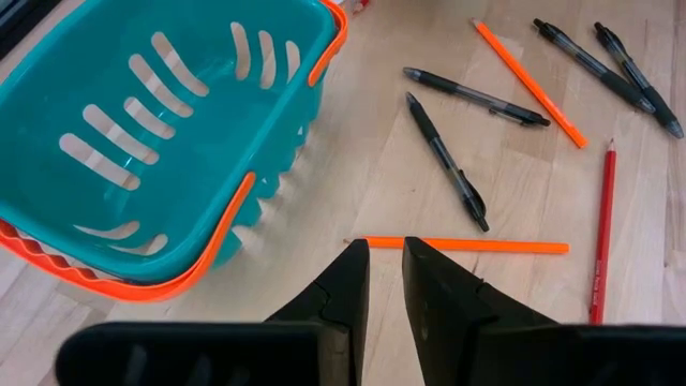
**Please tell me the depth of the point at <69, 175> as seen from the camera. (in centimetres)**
It's about 24.2 cm away.

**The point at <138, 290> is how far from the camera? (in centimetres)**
The point at <138, 290> sits about 17.2 cm away.

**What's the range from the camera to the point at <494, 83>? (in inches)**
Estimated at 13.0 in.

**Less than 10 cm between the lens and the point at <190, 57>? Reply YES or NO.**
NO

